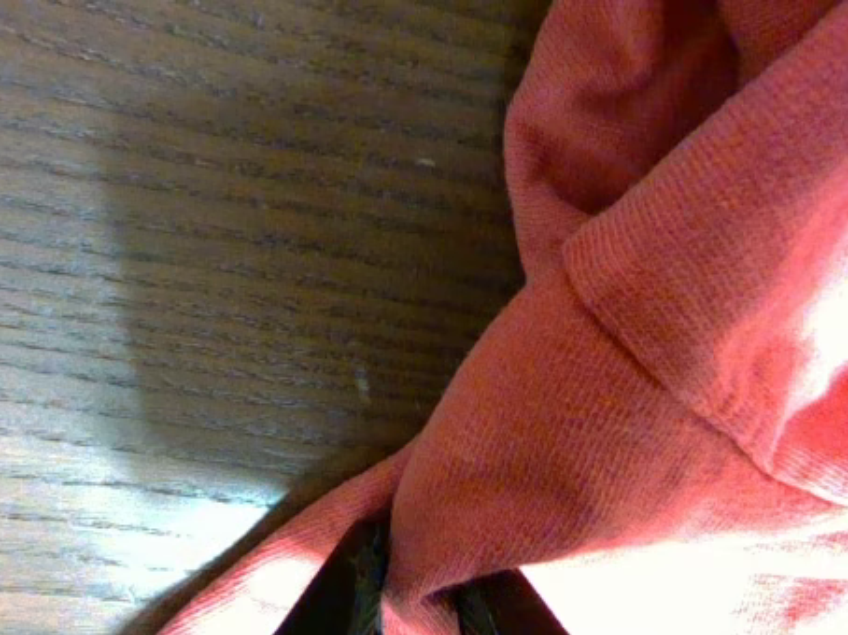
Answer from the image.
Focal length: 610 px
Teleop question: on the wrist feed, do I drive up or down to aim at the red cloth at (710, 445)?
up
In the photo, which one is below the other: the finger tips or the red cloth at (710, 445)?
the finger tips
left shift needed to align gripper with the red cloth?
no
